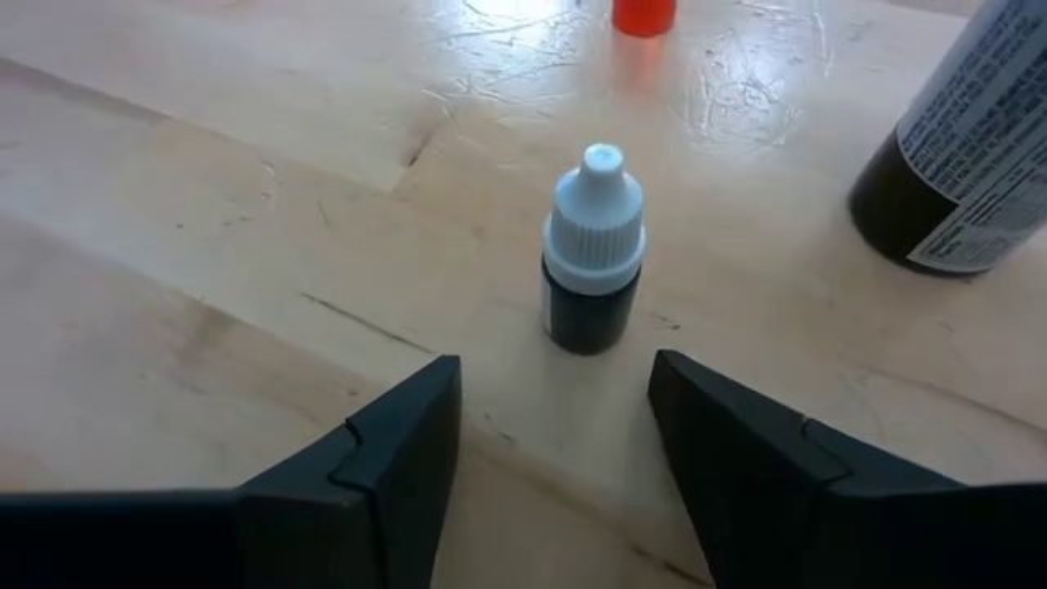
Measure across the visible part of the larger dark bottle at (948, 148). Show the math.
Physical span: about 4.2 cm
Edge pixels: (948, 51), (948, 275)
Apparent span = 275 - 51 = 224 px
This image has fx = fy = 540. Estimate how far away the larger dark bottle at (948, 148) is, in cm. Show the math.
Distance = focal length * physical span / apparent span = 540 * 4.2 / 224 = 10.1 cm
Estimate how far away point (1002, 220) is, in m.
0.10
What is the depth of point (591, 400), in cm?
9.6
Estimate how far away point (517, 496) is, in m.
0.09
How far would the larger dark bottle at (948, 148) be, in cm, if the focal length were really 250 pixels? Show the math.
Distance = focal length * physical span / apparent span = 250 * 4.2 / 224 = 4.7 cm
